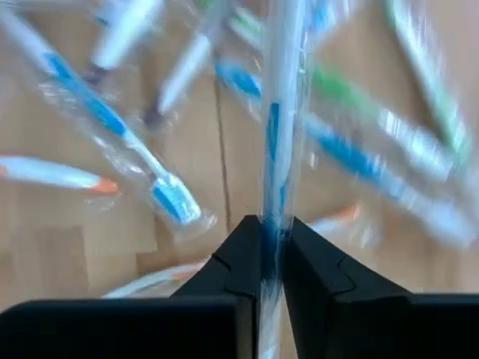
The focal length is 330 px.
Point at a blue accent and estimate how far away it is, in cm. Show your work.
Location: (71, 81)
Edges: (49, 59), (124, 133)
Span in the image = √((124 − 49)² + (133 − 59)²) = 105 px
Physical span ≈ 5.9 cm
Depth = focal length × physical span / span in the image = 330 × 5.9 / 105 = 18.5 cm
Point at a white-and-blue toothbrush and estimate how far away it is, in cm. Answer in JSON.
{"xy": [448, 223], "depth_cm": 19.8}
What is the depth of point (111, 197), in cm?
19.3
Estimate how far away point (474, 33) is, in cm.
19.9
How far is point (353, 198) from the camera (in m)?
0.196
